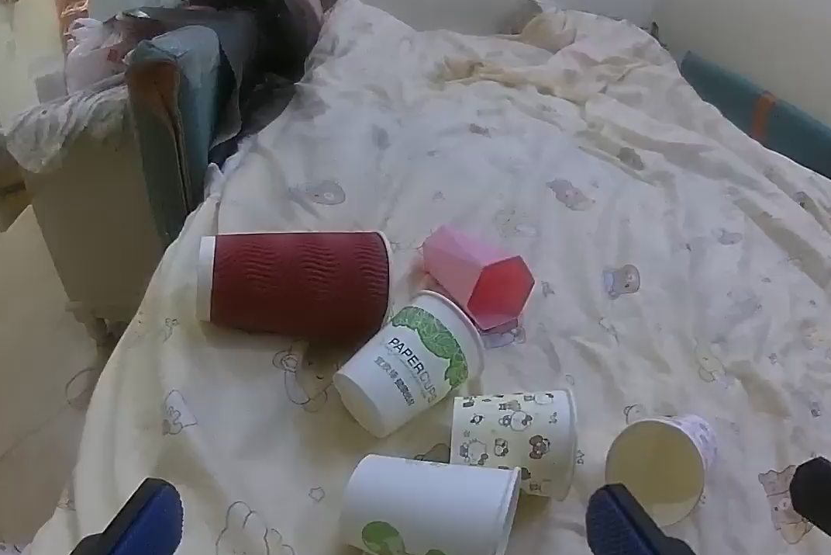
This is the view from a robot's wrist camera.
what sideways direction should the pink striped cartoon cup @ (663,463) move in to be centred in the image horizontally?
left
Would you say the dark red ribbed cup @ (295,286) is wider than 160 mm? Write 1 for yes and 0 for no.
0
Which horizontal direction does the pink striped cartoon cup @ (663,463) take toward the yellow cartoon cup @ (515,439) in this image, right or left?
left
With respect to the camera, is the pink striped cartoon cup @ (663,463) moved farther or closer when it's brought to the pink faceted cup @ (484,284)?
farther
